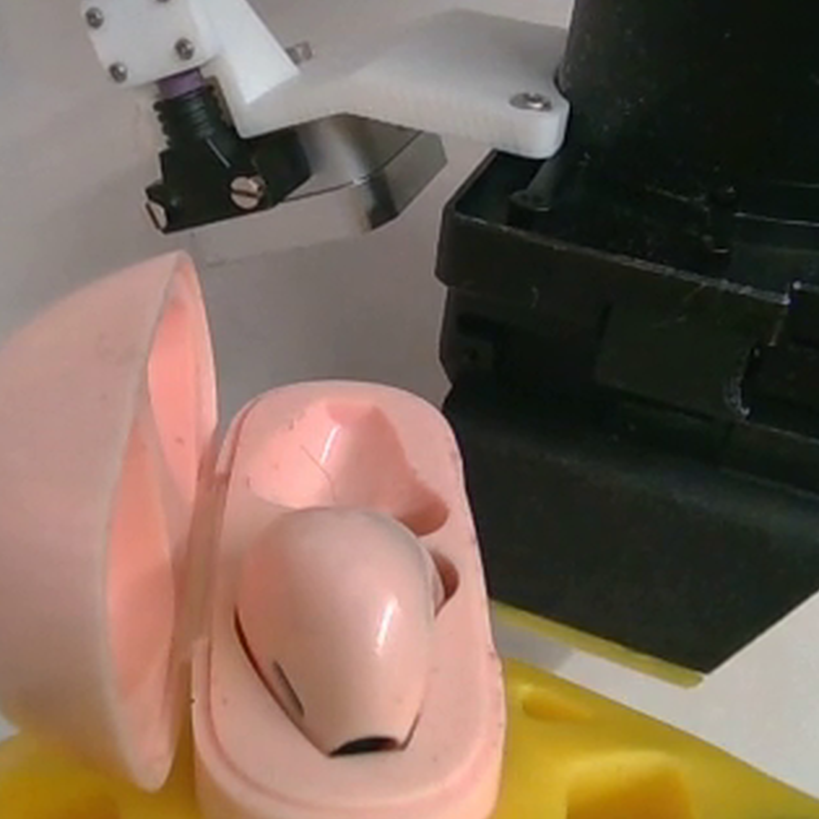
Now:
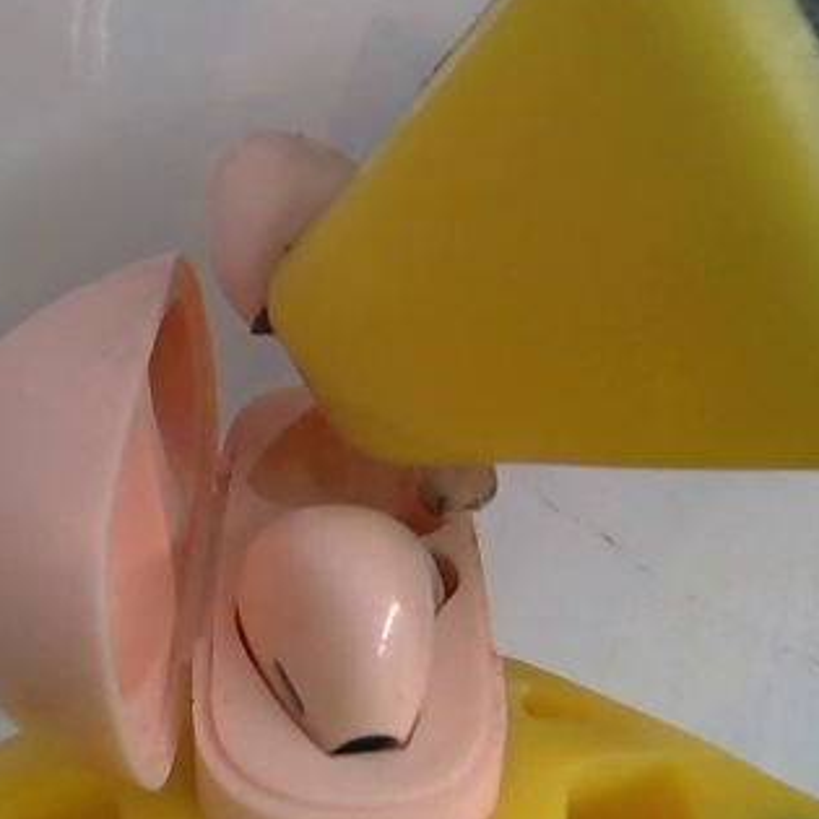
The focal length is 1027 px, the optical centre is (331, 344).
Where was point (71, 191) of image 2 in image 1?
[385, 4]
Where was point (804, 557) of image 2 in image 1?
out of view
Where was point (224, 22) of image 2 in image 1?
out of view
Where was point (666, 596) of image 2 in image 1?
out of view
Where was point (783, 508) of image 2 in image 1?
out of view
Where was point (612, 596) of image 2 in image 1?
out of view
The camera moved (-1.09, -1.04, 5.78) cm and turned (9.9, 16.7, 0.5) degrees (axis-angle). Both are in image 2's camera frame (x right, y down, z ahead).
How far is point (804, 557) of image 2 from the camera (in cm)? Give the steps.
Same point in image 1: out of view, so can't triangulate
Depth by eye: about 26.5 cm
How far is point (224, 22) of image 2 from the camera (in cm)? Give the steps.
Same point in image 1: out of view, so can't triangulate
Depth by eye: about 37.8 cm
